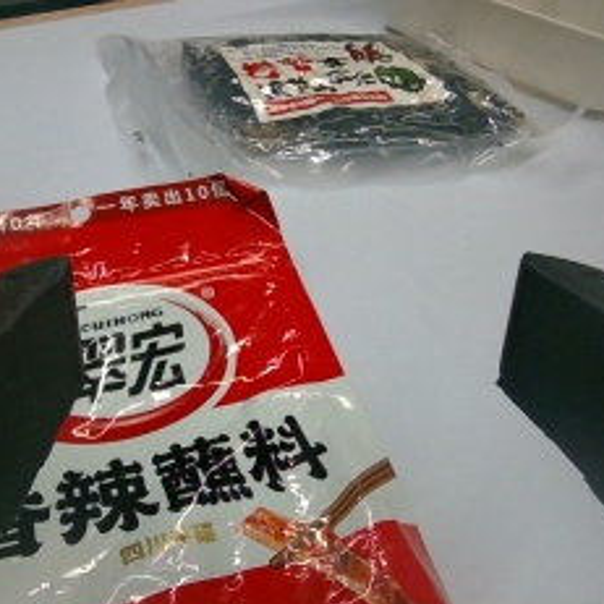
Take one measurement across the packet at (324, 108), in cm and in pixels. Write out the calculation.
Actual size ≈ 25.1 cm
Edges: (113, 108), (516, 108)
Size in the image = 516 − 113 = 403 px
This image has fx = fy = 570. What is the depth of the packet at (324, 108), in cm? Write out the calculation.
Distance = focal length × actual size ÷ size in the image = 570 × 25.1 ÷ 403 = 35.5 cm
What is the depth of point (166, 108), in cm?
33.6
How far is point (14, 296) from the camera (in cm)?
8.6
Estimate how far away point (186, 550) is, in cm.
15.1
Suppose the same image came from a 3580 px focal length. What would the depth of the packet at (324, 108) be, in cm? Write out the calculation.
Distance = focal length × actual size ÷ size in the image = 3580 × 25.1 ÷ 403 = 223.0 cm
